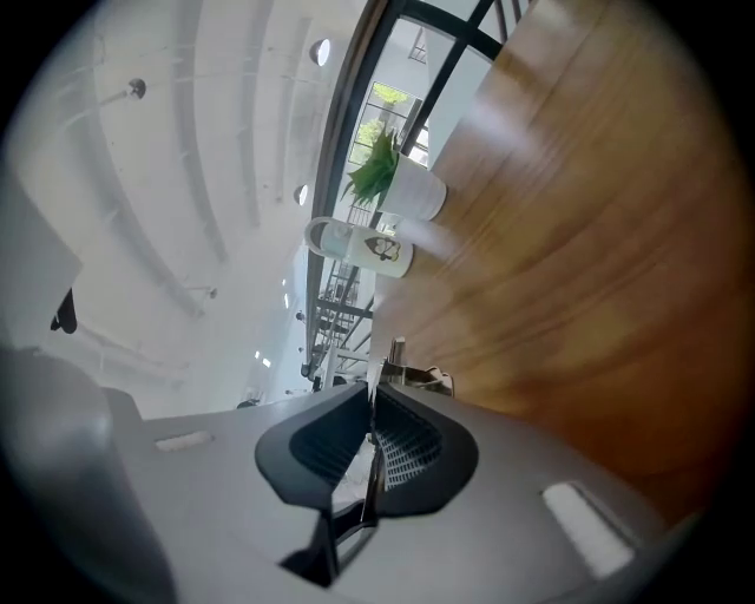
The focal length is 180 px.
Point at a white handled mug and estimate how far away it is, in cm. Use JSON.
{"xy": [360, 245], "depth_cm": 32.3}
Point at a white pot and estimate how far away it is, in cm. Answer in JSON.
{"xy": [415, 191], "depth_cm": 25.3}
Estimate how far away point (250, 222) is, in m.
3.887
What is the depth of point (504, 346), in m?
0.124
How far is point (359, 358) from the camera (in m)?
1.635
